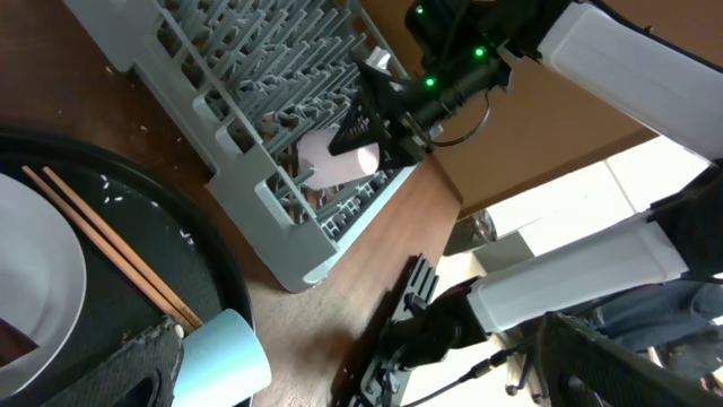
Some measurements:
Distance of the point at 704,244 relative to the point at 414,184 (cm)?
Approx. 55.0 cm.
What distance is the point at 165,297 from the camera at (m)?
Approx. 0.339 m.
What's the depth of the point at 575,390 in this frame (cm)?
Approx. 8.2 cm.
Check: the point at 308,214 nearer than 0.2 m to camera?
No.
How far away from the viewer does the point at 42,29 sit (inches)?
Approx. 14.5 in.
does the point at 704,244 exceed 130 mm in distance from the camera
Yes.
